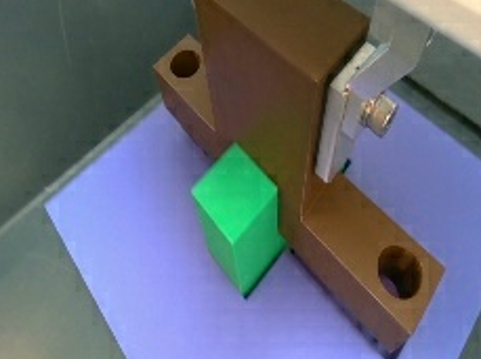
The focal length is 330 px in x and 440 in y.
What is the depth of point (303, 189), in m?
0.139
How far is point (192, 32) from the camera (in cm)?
33.8
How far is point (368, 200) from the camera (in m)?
0.161
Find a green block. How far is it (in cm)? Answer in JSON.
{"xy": [236, 202], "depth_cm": 15.5}
